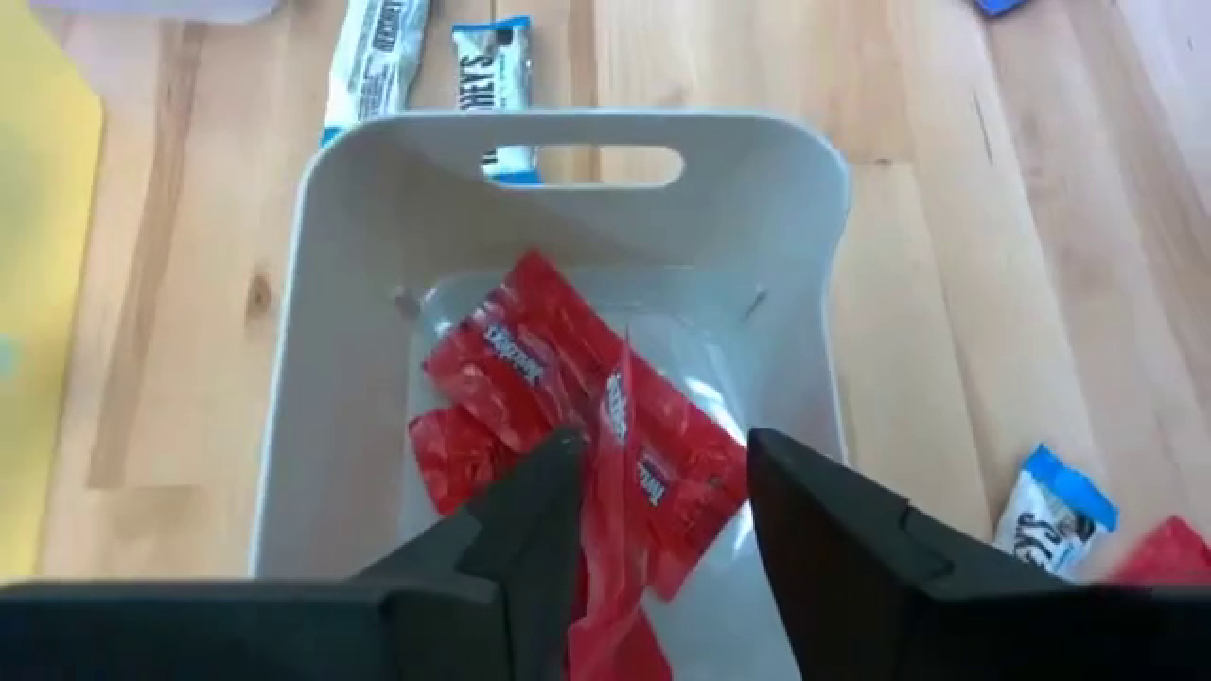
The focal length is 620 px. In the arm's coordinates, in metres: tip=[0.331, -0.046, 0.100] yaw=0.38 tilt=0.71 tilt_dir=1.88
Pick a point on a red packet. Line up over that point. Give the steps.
Red packet: at (610, 549)
Spot straight below the gripper: (629, 506)
Offset right in the image ≈ -0.006 m
Offset up in the image ≈ -0.013 m
Image right, in the arm's axes = (cos(yaw), sin(yaw)) = (cos(0.38), sin(0.38)) = (0.929, 0.371)
Image up, in the arm's axes = (-sin(yaw), cos(yaw)) = (-0.371, 0.929)
Move = offset right * image right + offset up * image up = -0.006 * (0.929, 0.371) + (-0.013) * (-0.371, 0.929) = (-0.001, -0.014) m
Target = tip + move = (0.331, -0.046) + (-0.001, -0.014) = (0.330, -0.060) m
Distance to move = sqrt((-0.001)^2 + (-0.014)^2) = 0.014 m
Lined up before the move (within 0.02 m)? 0.014 < 0.02, so yes
